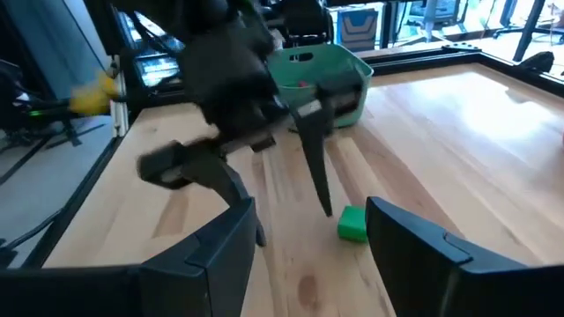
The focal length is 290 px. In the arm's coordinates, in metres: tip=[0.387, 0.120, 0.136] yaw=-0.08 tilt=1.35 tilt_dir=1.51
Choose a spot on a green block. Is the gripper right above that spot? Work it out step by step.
Green block: pixel (352, 223)
Going straight down, the gripper lands: below the picture
Error right in the picture ≈ 0.036 m
Error up in the picture ≈ 0.110 m
Picture right, in the arm's axes = (cos(yaw), sin(yaw)) = (cos(-0.08), sin(-0.08)) = (0.997, -0.080)
Picture up, in the arm's axes = (-sin(yaw), cos(yaw)) = (0.080, 0.997)
Move = error right · picture right + error up · picture up = 0.036 · (0.997, -0.080) + 0.110 · (0.080, 0.997) = (0.045, 0.107) m
New position = tip + move = (0.387, 0.120) + (0.045, 0.107) = (0.432, 0.227) m
Distance to move = √(0.045² + 0.107²) = 0.116 m
Lined up (within 0.02 m)? 0.116 ≥ 0.02, so no
